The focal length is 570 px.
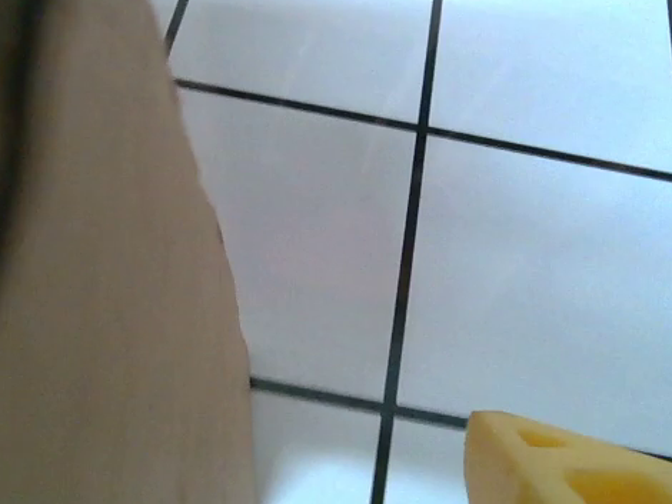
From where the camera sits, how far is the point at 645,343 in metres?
0.186

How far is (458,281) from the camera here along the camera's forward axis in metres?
0.187

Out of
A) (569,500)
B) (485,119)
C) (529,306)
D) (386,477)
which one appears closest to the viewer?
(569,500)

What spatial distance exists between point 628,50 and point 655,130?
3.8 centimetres

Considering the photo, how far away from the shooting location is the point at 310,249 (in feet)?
0.608

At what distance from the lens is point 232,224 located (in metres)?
0.185

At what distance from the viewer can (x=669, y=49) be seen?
234 millimetres

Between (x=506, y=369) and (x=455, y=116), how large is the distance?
0.093m

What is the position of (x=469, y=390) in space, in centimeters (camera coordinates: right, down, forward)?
(4.0, 4.2, 17.4)

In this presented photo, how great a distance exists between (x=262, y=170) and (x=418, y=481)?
11.0 cm

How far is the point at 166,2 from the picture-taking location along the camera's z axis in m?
0.216

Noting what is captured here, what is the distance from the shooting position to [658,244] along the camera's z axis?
200 millimetres

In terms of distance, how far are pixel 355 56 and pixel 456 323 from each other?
108 mm

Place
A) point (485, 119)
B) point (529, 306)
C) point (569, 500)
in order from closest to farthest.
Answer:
point (569, 500), point (529, 306), point (485, 119)

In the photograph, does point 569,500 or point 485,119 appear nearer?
point 569,500

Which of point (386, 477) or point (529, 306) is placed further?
point (529, 306)

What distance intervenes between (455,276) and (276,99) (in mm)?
90

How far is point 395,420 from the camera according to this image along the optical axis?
0.554ft

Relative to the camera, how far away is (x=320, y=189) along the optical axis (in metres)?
0.194

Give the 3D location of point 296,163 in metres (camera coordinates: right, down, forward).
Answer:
(-0.014, -0.031, 0.196)

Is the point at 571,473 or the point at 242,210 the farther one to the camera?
the point at 242,210

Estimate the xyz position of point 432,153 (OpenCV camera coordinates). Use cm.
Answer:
(3.4, -3.5, 20.4)

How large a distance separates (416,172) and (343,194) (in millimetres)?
28
